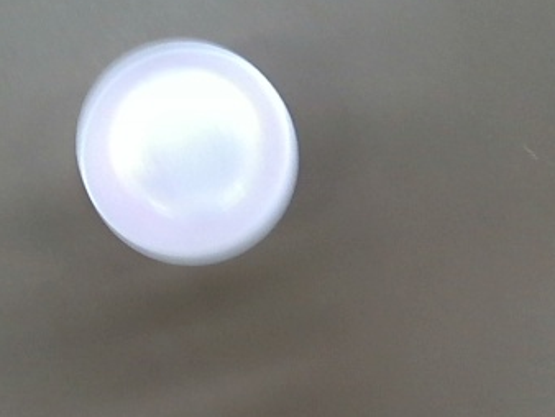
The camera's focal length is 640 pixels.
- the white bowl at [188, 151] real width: 132 mm
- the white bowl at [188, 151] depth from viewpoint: 397 mm
